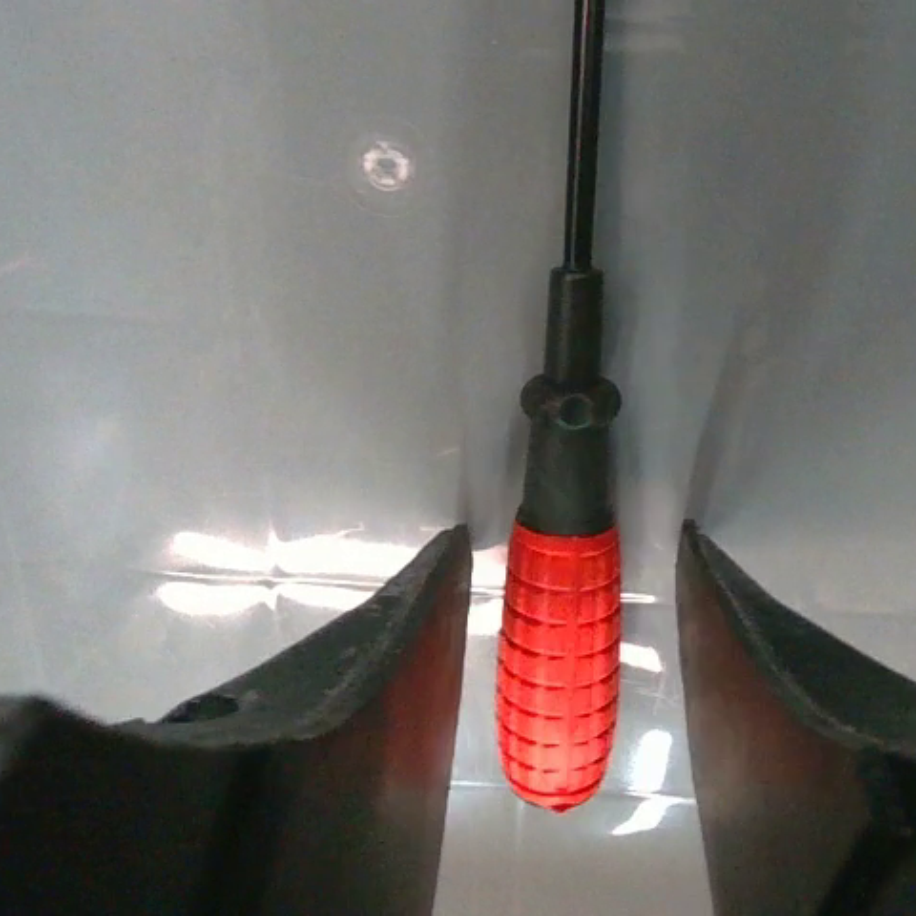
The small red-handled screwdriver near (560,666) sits 2.1 cm from the gripper's fingertips.
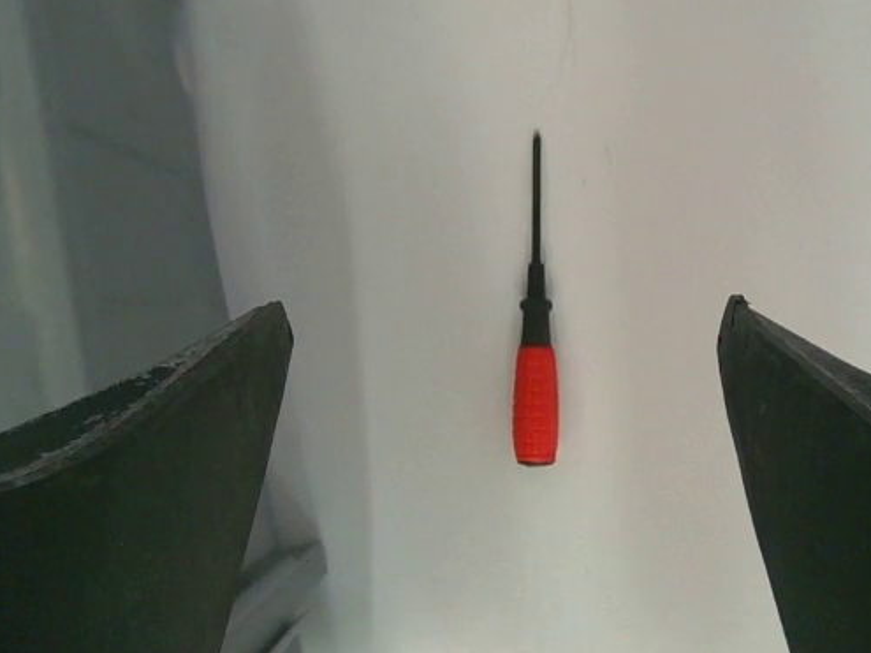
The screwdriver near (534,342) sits 22.6 cm from the gripper's fingertips.
